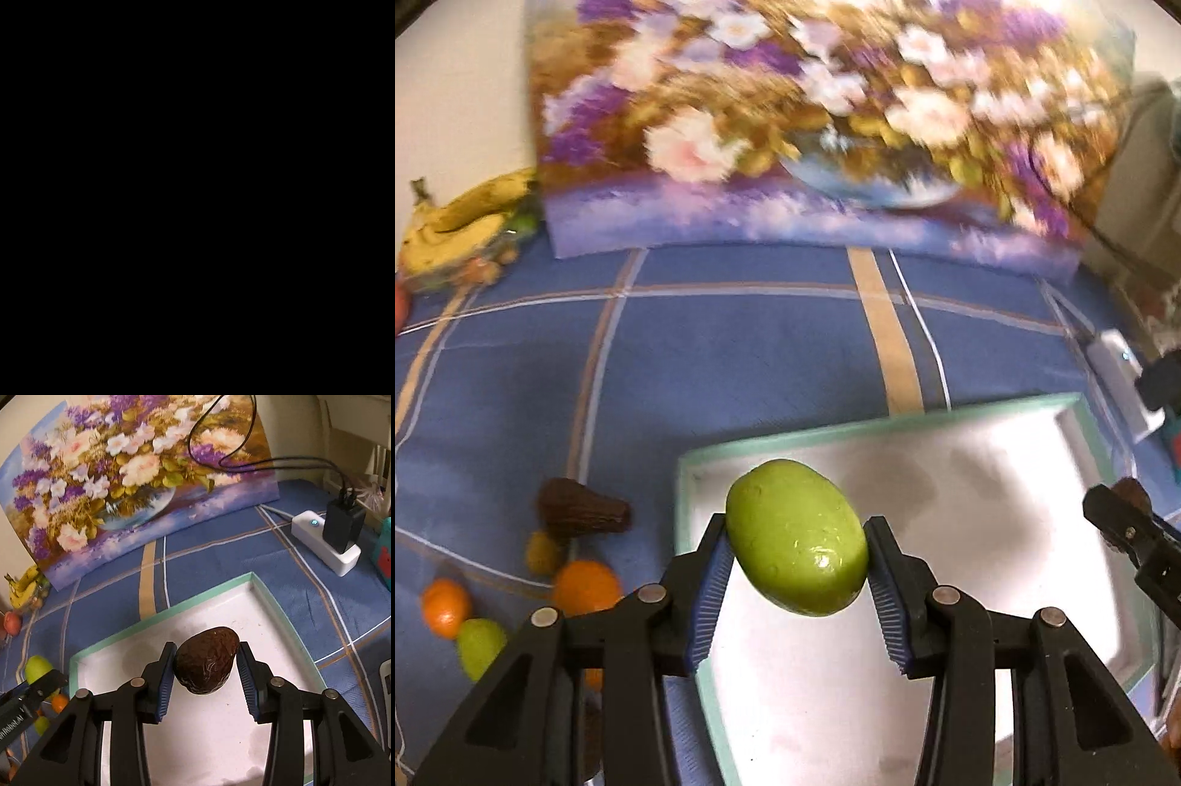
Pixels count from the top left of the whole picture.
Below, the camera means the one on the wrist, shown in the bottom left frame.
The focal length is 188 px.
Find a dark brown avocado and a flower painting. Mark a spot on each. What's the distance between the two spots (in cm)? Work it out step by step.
Dark brown avocado: pixel (206, 659), depth ≈ 9.2 cm
Flower painting: pixel (132, 478), depth ≈ 25.9 cm
Difference across the image ≈ 27.1 cm
Depth difference = 25.9 - 9.2 = 16.7 cm
Distance = √(difference across the image² + depth difference²) = √(27.1² + 16.7²) = 31.8 cm
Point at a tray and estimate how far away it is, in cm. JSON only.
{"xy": [175, 725], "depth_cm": 16.3}
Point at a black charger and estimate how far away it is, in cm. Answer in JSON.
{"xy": [332, 538], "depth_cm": 18.7}
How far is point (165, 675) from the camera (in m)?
0.081
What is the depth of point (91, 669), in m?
0.227
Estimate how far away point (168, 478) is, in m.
0.272
